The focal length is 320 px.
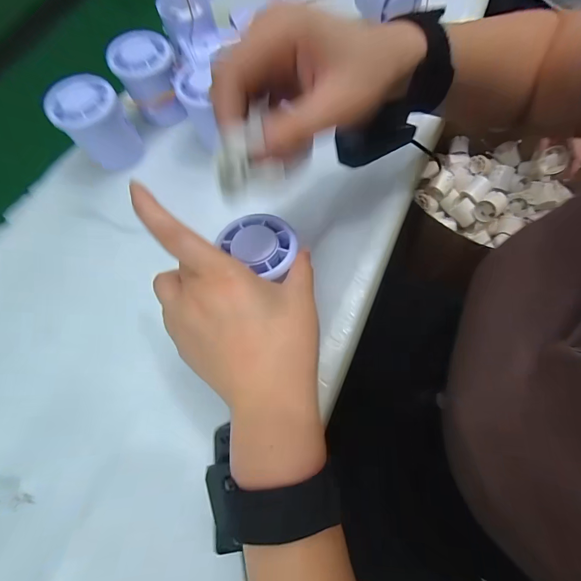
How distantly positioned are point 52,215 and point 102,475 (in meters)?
0.233

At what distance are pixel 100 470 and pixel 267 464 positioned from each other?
0.518ft

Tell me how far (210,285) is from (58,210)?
244mm

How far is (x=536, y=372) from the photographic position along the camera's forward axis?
148mm

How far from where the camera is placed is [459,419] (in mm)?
179

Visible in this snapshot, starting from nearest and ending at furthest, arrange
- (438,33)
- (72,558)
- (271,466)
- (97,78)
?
(271,466) → (438,33) → (72,558) → (97,78)

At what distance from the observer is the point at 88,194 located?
324mm

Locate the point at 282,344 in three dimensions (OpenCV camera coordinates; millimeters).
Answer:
(-3, 27, 159)

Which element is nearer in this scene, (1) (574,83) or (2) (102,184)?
(1) (574,83)

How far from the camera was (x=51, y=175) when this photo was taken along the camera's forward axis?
1.111ft

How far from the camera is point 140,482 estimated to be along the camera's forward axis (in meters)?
0.226

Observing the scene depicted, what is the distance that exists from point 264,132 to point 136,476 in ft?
0.771

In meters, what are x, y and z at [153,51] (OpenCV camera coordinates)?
(-0.121, -0.214, 0.308)

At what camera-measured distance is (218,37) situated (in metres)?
0.326

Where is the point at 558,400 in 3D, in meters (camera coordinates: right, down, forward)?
(0.123, 0.051, 0.136)

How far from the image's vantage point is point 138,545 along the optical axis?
0.690 ft

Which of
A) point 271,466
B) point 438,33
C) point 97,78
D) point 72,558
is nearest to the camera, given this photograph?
point 271,466

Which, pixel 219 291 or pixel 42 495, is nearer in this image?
pixel 219 291

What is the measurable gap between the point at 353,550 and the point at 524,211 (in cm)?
78.1

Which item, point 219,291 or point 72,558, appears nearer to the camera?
point 219,291

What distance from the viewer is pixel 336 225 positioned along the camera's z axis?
0.282 m

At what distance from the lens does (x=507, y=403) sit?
15.6 cm
